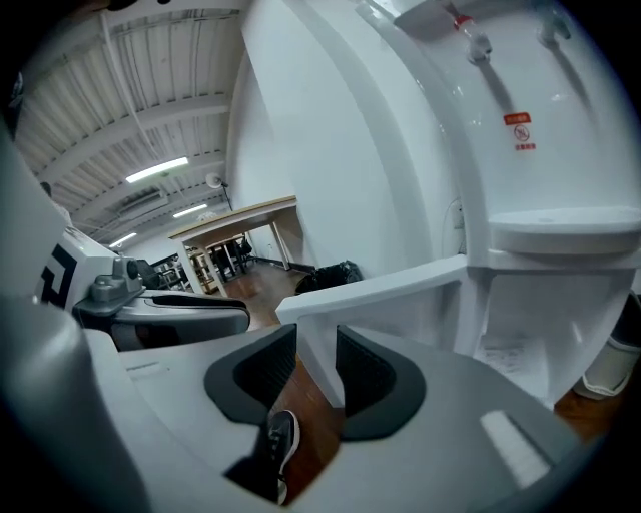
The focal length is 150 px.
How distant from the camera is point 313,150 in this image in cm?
51.6

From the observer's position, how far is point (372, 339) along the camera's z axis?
0.079 metres

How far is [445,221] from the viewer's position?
439 mm

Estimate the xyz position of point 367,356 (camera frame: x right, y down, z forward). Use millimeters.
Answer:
(26, 55, 70)

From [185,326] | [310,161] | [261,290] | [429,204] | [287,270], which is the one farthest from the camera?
[287,270]

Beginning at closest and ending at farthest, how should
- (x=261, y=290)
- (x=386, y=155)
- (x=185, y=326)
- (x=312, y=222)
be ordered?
1. (x=185, y=326)
2. (x=386, y=155)
3. (x=312, y=222)
4. (x=261, y=290)

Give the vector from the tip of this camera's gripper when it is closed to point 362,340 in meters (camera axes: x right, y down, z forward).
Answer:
(0.032, -0.002, -0.027)

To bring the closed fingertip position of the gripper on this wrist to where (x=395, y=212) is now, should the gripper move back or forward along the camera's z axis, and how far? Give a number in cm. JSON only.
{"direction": "forward", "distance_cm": 26.5}

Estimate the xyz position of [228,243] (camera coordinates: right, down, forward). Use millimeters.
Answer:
(-1871, -185, 2857)

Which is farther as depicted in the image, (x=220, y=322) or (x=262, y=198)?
(x=262, y=198)

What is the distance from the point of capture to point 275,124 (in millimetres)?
641

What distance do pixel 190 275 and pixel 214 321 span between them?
0.971 m

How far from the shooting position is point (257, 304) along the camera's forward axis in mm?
1257

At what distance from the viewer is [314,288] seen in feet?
2.040

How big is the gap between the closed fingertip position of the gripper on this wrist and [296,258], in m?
1.582

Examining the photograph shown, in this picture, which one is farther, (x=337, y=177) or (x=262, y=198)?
(x=262, y=198)

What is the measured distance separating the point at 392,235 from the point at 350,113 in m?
0.378

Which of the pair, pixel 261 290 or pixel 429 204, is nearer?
pixel 429 204

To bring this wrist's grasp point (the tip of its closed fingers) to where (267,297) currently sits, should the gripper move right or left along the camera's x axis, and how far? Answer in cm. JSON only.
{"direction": "left", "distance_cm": 46.6}

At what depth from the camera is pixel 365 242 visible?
1.631 ft

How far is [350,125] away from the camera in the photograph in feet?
1.180

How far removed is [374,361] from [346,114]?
54.6cm

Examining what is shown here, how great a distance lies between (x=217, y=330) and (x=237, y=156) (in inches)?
114.47

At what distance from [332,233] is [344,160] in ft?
0.945

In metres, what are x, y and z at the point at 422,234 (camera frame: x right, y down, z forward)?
(0.353, -0.061, 0.457)

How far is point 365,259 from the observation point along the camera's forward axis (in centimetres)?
52.3

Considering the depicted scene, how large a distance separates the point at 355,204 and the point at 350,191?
0.046 metres
